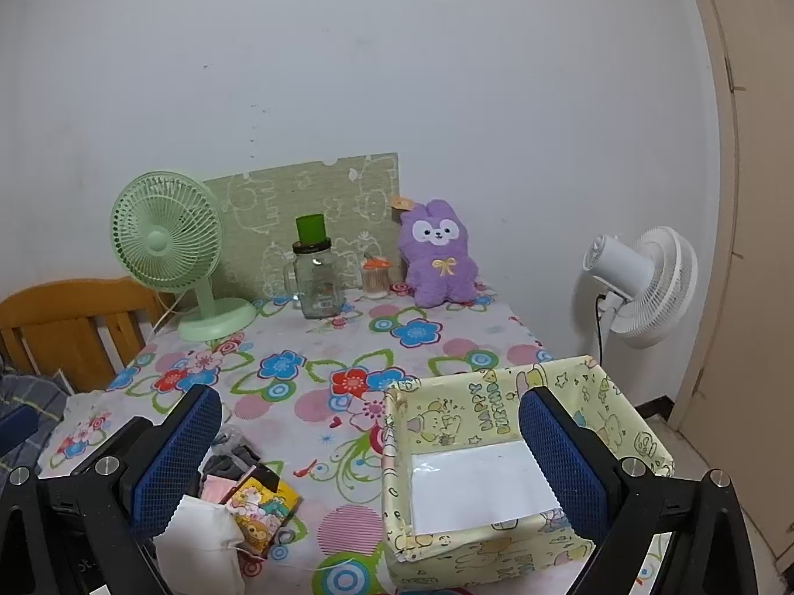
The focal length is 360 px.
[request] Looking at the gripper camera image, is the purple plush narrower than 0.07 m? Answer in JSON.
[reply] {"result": false}
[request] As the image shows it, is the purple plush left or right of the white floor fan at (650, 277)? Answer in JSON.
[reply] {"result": "left"}
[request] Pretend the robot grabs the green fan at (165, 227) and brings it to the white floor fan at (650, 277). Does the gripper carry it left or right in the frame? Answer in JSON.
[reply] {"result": "right"}
